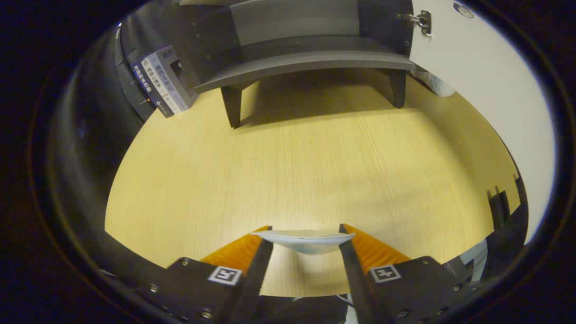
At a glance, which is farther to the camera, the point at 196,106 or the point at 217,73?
the point at 196,106

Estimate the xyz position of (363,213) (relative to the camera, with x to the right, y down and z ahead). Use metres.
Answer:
(0.086, 0.068, 0.176)

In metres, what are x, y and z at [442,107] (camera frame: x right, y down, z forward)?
(0.316, -0.134, 0.233)

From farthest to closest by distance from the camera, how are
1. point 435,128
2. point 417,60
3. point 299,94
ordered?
point 299,94 > point 435,128 > point 417,60

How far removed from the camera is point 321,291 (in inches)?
5.34

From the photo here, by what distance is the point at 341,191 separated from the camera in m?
0.20

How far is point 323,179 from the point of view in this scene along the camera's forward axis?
0.21m

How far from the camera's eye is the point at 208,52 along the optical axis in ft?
0.66

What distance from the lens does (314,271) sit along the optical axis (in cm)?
15.2

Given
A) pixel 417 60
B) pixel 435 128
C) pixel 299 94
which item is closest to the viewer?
pixel 417 60

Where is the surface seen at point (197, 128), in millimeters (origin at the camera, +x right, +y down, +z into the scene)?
(-204, -85, 341)

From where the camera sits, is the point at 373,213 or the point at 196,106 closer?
the point at 373,213

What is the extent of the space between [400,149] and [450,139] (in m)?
0.12

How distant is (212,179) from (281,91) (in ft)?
0.81

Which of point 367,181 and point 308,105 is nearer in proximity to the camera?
point 367,181

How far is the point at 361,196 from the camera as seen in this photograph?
187mm

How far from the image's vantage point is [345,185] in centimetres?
20.1

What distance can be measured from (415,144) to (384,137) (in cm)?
5.3

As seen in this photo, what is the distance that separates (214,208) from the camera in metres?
0.22

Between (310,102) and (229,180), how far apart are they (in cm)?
21.1

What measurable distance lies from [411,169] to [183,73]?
1.949 ft

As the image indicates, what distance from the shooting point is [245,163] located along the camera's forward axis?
10.02 inches

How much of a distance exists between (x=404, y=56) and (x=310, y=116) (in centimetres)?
21.4
